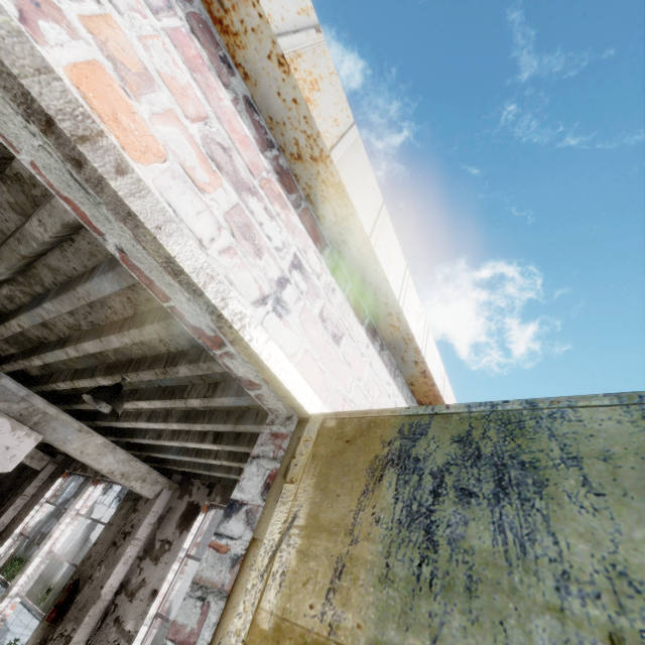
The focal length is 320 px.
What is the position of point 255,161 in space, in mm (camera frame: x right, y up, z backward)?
(-328, 787, -1579)

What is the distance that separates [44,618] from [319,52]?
9229mm

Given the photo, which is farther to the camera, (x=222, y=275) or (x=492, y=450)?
(x=222, y=275)

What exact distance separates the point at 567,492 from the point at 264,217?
1514mm

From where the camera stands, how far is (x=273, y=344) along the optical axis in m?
1.47

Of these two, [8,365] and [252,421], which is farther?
[8,365]

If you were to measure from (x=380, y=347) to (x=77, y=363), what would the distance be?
4.25 m

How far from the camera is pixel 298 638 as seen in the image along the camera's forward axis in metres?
0.93

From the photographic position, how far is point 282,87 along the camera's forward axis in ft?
5.15

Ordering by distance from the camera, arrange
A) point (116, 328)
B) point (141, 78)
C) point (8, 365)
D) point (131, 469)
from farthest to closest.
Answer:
point (131, 469) → point (8, 365) → point (116, 328) → point (141, 78)

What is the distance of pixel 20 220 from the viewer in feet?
8.38

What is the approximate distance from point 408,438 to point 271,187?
1345 mm

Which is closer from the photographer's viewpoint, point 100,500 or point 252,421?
point 252,421

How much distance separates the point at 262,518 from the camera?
1.34 meters

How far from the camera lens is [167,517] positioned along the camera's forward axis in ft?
19.9

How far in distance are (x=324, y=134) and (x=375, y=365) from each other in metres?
1.52

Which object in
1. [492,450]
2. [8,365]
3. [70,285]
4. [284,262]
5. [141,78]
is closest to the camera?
[492,450]

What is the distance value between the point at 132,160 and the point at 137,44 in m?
0.46

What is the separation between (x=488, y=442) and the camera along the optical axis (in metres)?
1.03

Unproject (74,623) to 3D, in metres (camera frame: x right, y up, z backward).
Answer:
(-3.90, -4.72, -5.06)

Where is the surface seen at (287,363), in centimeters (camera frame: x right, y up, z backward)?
(-16, -19, -153)

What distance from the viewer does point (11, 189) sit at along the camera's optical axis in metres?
2.34

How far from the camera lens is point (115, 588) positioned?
543 centimetres
